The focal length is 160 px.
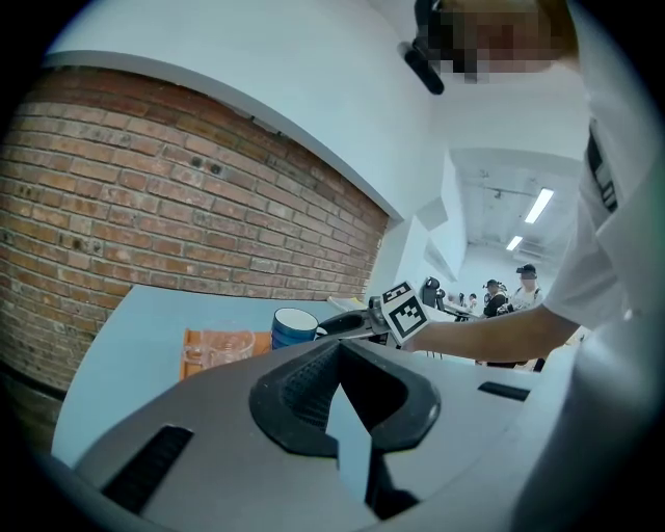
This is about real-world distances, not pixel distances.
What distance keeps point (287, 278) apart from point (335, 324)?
1.504 feet

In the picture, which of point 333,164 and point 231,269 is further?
point 333,164

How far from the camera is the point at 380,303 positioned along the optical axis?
0.254 meters

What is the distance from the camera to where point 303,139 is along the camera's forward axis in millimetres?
488

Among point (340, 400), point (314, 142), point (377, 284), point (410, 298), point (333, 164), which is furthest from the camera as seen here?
point (377, 284)

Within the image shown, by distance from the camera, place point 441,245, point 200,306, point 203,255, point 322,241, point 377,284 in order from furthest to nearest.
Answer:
point 441,245
point 377,284
point 322,241
point 203,255
point 200,306

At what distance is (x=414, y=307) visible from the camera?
222 millimetres

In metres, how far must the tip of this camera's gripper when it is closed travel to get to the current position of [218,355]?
0.219

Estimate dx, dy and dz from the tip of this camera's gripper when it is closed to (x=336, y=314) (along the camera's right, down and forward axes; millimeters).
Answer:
(-6, 190, 628)

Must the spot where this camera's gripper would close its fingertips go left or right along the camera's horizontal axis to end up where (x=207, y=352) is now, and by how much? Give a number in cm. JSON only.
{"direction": "left", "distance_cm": 20.0}

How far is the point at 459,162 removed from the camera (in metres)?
0.976

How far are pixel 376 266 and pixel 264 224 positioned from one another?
808mm

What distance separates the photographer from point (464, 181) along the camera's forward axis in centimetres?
212.3

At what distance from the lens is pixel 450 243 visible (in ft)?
7.268

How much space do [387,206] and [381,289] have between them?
1.807 ft

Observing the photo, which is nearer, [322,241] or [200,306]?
[200,306]

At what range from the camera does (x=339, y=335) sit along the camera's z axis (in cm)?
24.7

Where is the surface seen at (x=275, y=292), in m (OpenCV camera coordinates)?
(-0.268, 0.127, 0.672)

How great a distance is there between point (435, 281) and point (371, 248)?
1745mm

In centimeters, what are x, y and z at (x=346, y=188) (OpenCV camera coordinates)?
(5.8, -40.4, 78.9)

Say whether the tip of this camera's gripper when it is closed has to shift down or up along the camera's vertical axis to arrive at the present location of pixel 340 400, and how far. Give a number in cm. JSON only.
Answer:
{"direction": "down", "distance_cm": 22.5}

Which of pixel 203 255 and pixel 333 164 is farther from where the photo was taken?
pixel 333 164

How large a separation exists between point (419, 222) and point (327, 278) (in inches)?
31.31

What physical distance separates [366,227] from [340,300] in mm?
487

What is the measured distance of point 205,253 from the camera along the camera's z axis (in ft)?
1.475

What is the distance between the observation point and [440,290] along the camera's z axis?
2491 mm

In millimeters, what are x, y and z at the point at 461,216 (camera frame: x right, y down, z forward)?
(2658, -1004, 2715)
